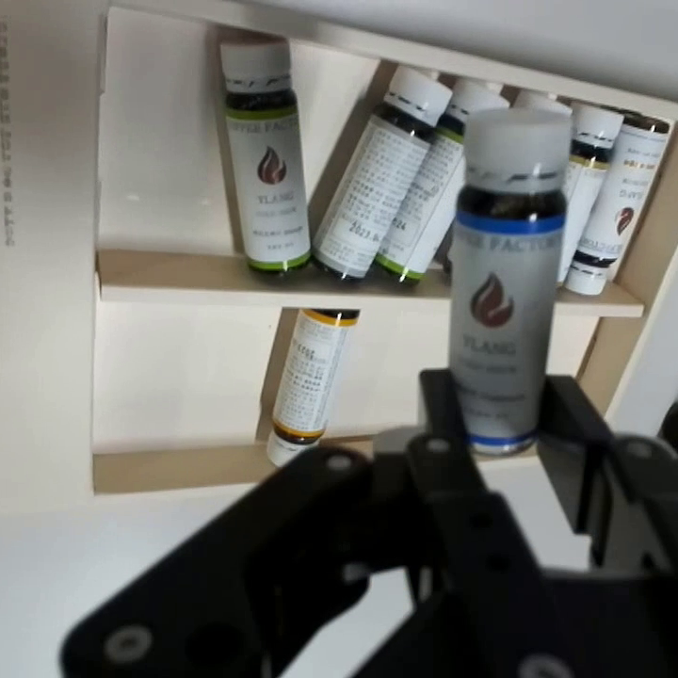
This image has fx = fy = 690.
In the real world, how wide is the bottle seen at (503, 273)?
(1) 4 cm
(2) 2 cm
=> 2
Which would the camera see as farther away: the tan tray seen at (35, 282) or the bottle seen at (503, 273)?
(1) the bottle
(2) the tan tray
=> 2
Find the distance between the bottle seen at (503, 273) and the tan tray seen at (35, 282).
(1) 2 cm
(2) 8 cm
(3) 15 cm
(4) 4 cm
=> 3
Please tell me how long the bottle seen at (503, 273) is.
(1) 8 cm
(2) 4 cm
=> 1
